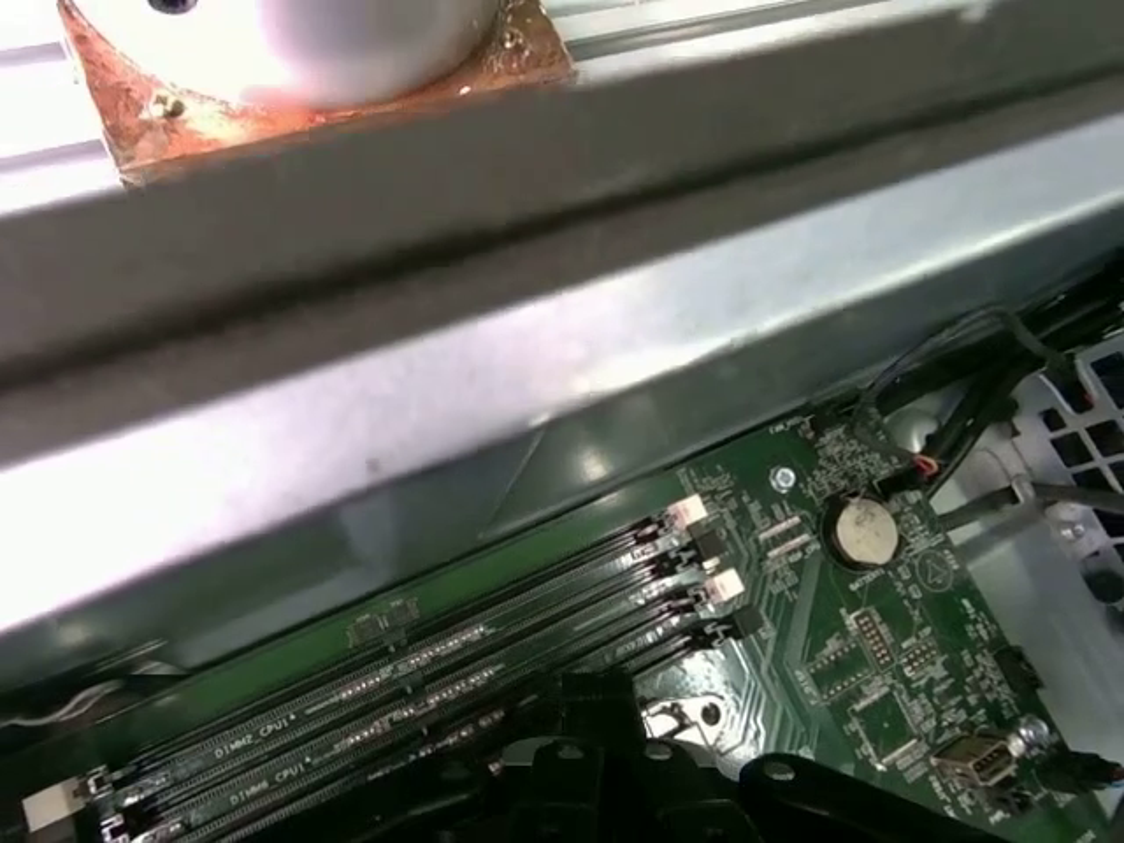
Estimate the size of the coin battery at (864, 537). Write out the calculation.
True size ≈ 2.1 cm
Opposite edges: (864, 497), (864, 569)
Apparent size = 569 - 497 = 72 px
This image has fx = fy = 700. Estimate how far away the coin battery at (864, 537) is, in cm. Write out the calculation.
Distance from the camera = focal length * true size / apparent size = 700 * 2.1 / 72 = 20.4 cm
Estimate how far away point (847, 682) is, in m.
0.191
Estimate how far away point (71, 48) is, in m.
0.216
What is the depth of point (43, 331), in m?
0.030
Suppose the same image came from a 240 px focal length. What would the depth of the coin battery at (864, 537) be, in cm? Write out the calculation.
Distance from the camera = focal length * true size / apparent size = 240 * 2.1 / 72 = 7.0 cm
